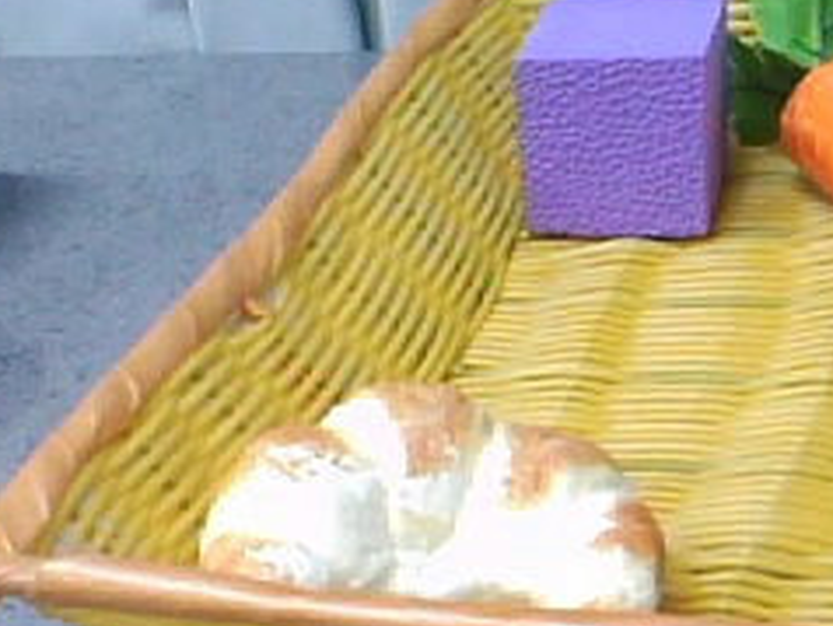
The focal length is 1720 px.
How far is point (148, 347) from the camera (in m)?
0.409
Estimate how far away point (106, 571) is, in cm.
31.8
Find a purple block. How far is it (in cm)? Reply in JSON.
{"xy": [621, 71], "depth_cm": 51.8}
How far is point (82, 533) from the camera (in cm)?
35.6
